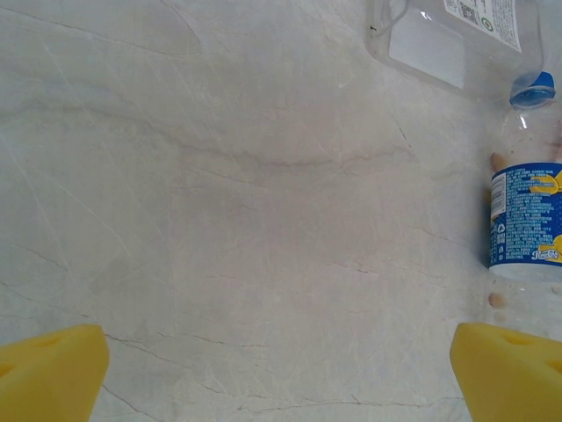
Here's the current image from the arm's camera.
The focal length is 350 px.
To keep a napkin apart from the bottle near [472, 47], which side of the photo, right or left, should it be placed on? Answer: left
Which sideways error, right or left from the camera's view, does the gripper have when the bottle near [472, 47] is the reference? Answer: left
